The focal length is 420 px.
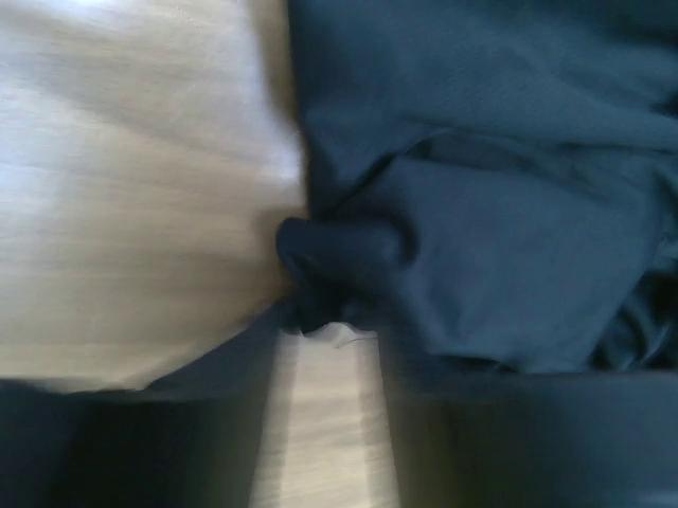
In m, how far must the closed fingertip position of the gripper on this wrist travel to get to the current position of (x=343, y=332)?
0.03

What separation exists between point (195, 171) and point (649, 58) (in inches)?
6.11

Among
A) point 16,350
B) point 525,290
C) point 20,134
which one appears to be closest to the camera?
point 20,134

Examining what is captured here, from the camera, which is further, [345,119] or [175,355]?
[175,355]

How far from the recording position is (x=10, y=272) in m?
0.11

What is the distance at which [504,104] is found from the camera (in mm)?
133

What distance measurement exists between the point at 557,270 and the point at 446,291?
52 millimetres

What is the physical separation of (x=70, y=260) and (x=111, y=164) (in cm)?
3.1

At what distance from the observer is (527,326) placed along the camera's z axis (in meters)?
0.17

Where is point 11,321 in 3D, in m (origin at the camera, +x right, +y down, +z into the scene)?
(-0.096, 0.018, 0.119)

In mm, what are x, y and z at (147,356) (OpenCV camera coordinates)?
(-66, 33, 140)

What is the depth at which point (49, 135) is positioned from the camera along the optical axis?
10.4 centimetres

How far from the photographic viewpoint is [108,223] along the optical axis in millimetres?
118

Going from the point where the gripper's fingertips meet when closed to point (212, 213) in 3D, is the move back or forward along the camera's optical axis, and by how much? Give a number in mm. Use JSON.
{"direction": "back", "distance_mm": 20}

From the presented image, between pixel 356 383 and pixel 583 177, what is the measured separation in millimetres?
126

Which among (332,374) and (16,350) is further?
(332,374)

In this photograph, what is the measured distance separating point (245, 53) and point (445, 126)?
66 millimetres

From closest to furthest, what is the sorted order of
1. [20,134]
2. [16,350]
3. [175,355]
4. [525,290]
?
1. [20,134]
2. [16,350]
3. [175,355]
4. [525,290]

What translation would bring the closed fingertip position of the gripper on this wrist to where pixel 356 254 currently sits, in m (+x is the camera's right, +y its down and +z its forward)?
(0.011, -0.018, -0.015)

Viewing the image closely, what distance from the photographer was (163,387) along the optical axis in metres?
0.07

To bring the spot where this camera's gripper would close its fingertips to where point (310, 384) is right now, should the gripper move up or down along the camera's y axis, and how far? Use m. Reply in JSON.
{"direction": "down", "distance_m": 0.037}

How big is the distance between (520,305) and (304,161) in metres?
0.10

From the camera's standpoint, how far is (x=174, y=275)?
0.435 feet

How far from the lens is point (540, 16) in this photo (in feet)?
0.42

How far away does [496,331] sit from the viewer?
0.548 ft

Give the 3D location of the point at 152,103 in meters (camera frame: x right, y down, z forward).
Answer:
(-0.051, -0.042, 0.110)
